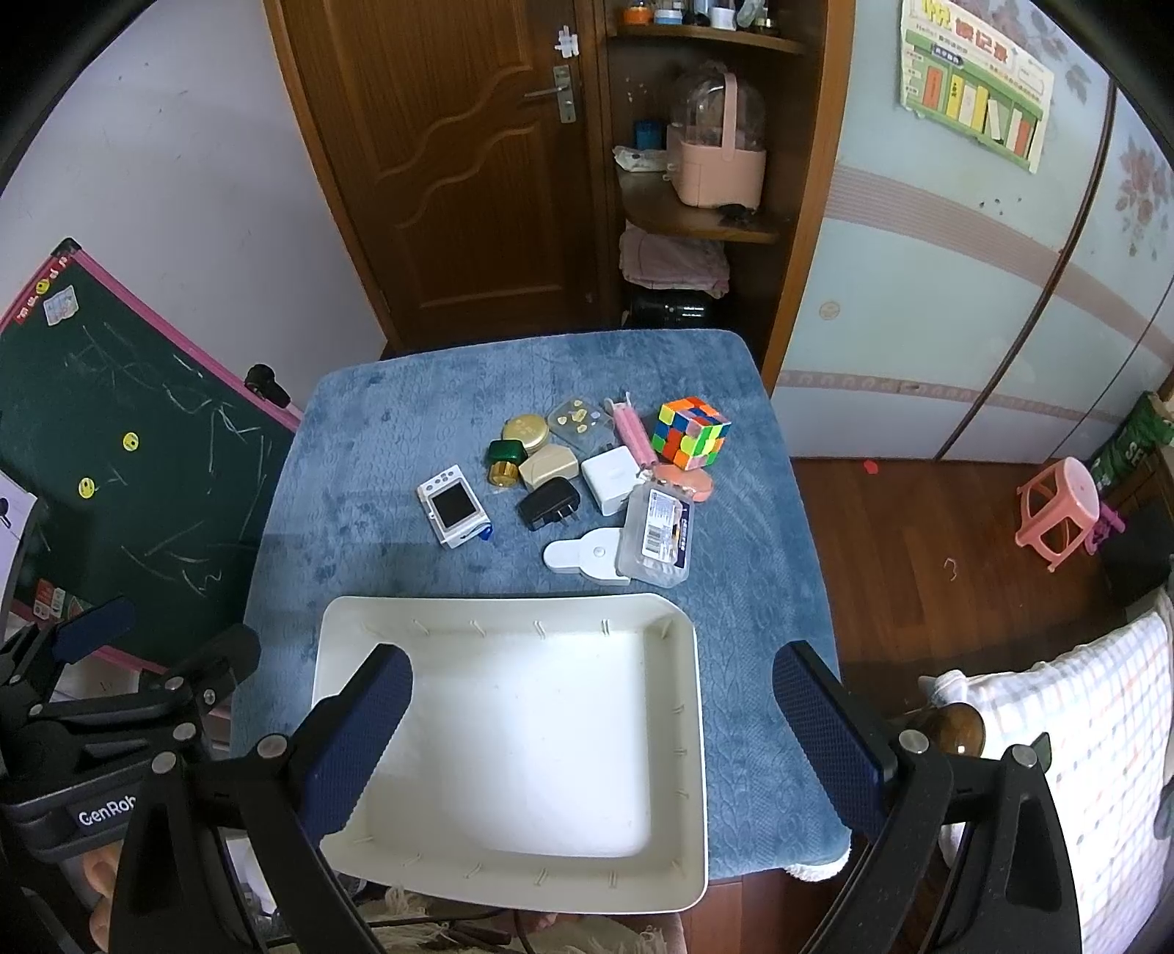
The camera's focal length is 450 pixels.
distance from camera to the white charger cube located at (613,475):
460 millimeters
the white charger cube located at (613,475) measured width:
55 millimeters
